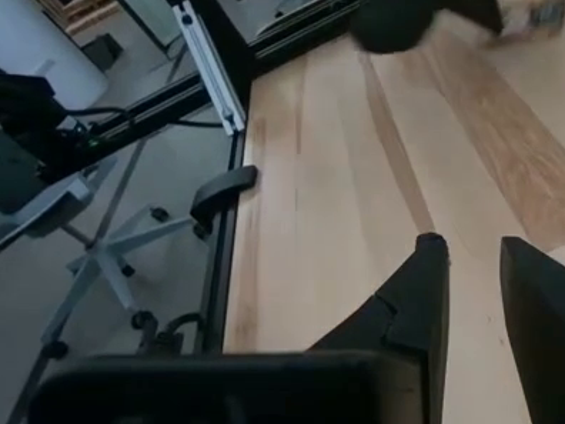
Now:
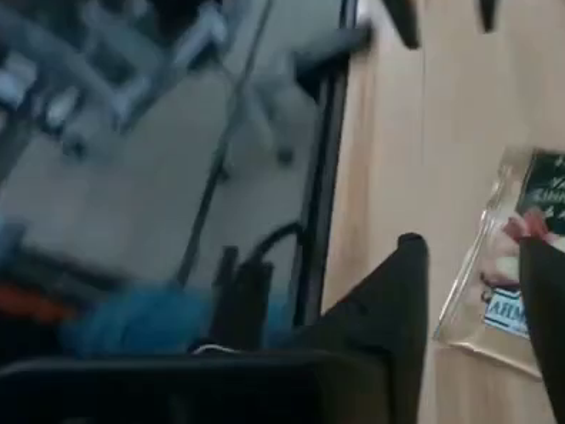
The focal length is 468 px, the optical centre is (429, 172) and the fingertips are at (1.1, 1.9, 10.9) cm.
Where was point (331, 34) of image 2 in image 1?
[224, 174]
